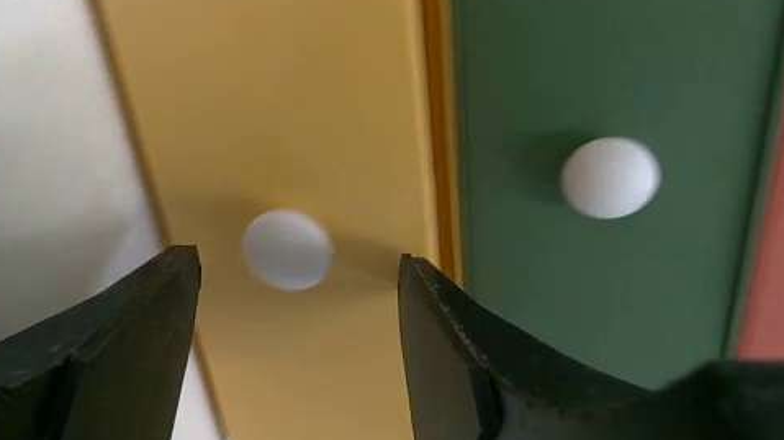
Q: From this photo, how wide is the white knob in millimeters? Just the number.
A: 23
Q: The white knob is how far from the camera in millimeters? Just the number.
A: 151
